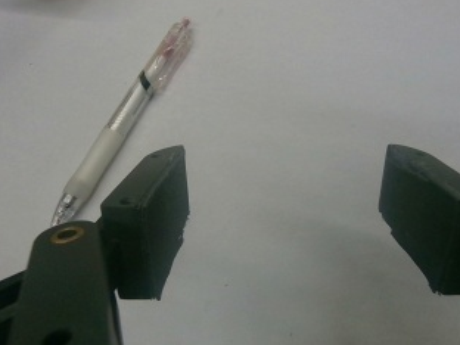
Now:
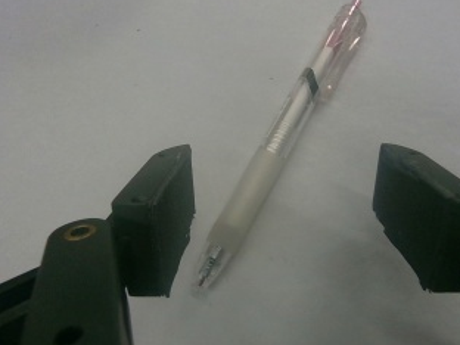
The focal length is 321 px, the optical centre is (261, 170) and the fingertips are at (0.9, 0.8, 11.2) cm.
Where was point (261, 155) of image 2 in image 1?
[106, 133]
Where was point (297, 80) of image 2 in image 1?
[135, 80]
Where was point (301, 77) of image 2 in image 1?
[137, 78]
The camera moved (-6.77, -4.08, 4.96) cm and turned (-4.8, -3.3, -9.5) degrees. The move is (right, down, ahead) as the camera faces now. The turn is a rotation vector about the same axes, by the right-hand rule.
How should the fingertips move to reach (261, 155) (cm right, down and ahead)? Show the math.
Match in image 1: (106, 133)
Lens distortion: small
Without the rotation = (106, 133) rotated by (4.8, 3.3, 9.5) degrees = (136, 83)
Shift in x = 136 - 261 = -125 px
Pixels from centre = 136 - 261 = -125 px
Depth = (focal length * move right - pixels from centre * move ahead) / shift = (321 * (-6.77) - (-125) * 4.96) / (-125) = (-2173.17 - (-620)) / (-125) = -1553.17 / (-125) = 12.4 cm
Right of the camera = (x - centre x) * depth / focal length = (261 - 261) * 12.4 / 321 = 0.0 cm
Down from the camera = (y - centre y) * depth / focal length = (155 - 170) * 12.4 / 321 = -0.6 cm
Offset = (right, down, depth) - fingertips = (0.0, -0.6, 12.4) - (0.9, 0.8, 11.2) = (-0.9, -1.4, 1.2) cm
Would the fingertips close on that exact spot? no
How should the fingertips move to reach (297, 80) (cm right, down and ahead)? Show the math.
Match in image 1: (135, 80)
Lens distortion: small
Without the rotation = (135, 80) rotated by (4.8, 3.3, 9.5) degrees = (171, 34)
Shift in x = 171 - 297 = -126 px
Pixels from centre = 171 - 261 = -90 px
Depth = (focal length * move right - pixels from centre * move ahead) / shift = (321 * (-6.77) - (-90) * 4.96) / (-126) = (-2173.17 - (-446.4)) / (-126) = -1726.77 / (-126) = 13.7 cm
Right of the camera = (x - centre x) * depth / focal length = (297 - 261) * 13.7 / 321 = 1.5 cm
Down from the camera = (y - centre y) * depth / focal length = (80 - 170) * 13.7 / 321 = -3.8 cm
Offset = (right, down, depth) - fingertips = (1.5, -3.8, 13.7) - (0.9, 0.8, 11.2) = (0.6, -4.6, 2.5) cm
Would the fingertips close on that exact spot? no
